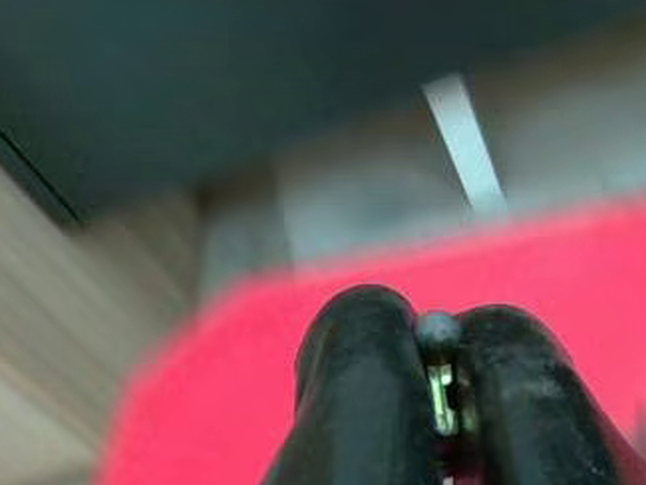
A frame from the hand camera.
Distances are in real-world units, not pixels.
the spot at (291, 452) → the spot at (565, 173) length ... 33.8 in.
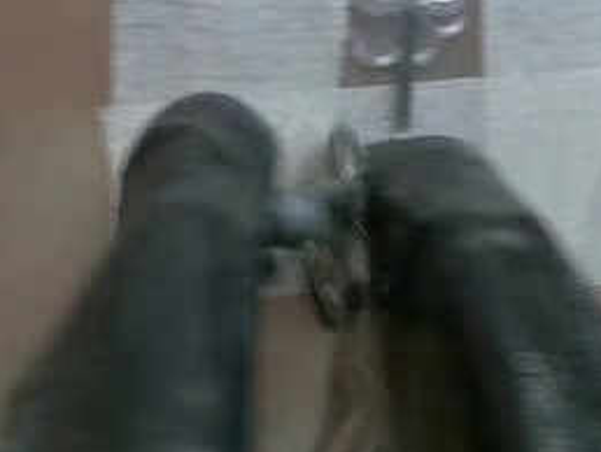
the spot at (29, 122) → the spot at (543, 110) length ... 3.2 in.
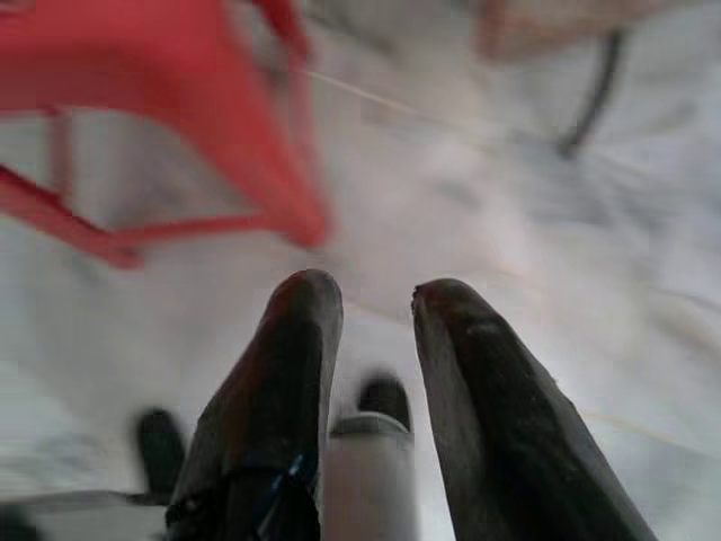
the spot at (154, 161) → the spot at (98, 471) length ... 19.4 in.
